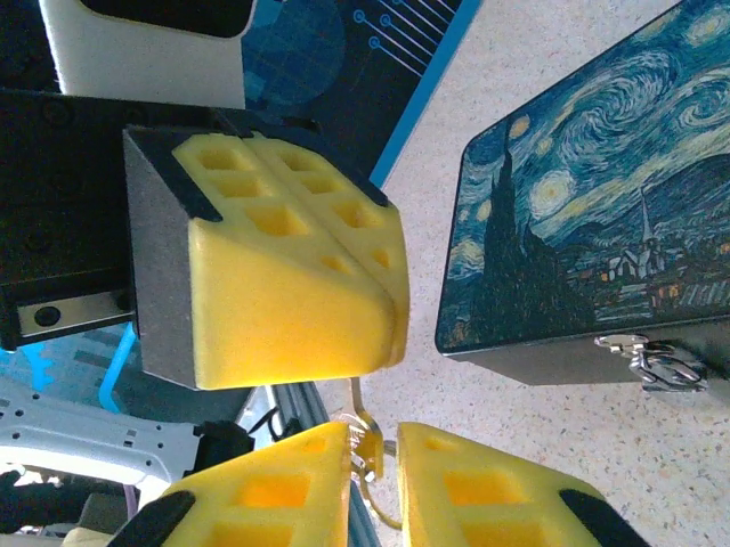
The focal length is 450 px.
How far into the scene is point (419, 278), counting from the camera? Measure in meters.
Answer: 0.501 m.
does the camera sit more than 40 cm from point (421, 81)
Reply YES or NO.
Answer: YES.
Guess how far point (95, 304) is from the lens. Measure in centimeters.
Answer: 12.5 cm.
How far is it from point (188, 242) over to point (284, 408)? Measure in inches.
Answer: 25.4 in.
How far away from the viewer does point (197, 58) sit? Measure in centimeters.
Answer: 11.8 cm.
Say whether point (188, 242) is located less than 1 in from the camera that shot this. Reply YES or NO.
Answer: NO.
